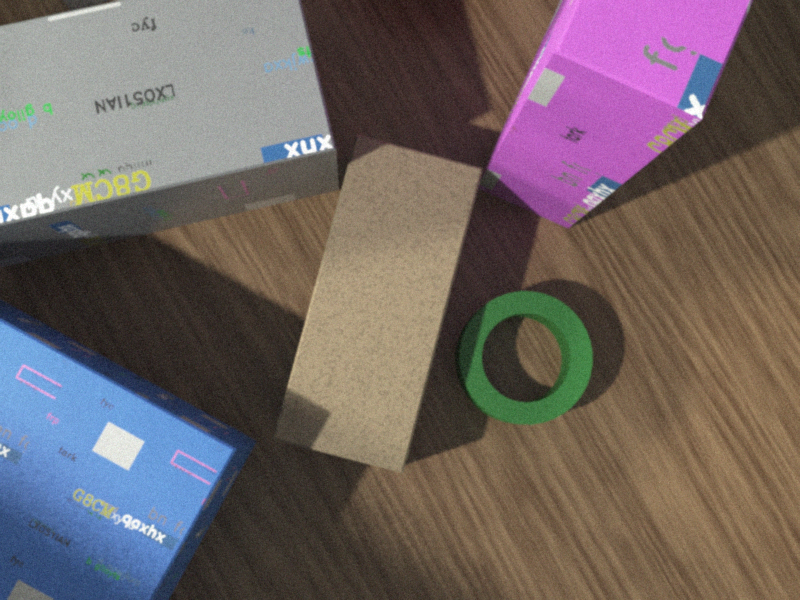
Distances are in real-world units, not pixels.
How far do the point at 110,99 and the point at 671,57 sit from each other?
0.18 m

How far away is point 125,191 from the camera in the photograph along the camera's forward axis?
38.1 centimetres

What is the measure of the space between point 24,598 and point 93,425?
0.180 ft

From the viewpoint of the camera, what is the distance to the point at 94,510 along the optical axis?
0.37m

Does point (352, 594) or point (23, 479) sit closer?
point (23, 479)

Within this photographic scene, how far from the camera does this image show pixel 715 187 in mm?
465

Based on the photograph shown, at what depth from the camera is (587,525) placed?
453mm

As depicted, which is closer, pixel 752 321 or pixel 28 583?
pixel 28 583

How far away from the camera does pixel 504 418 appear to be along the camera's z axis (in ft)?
1.43

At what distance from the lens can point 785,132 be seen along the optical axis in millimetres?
468

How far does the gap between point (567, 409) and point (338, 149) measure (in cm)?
12.9

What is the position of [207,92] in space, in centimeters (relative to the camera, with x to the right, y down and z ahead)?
(-6.1, -6.5, 38.5)

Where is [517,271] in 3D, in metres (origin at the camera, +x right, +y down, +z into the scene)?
(0.044, -0.011, 0.460)

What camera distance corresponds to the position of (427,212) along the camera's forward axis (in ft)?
1.37

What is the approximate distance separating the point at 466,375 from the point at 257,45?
137 mm

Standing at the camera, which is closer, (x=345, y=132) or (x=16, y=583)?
(x=16, y=583)

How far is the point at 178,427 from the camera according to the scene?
0.37 m

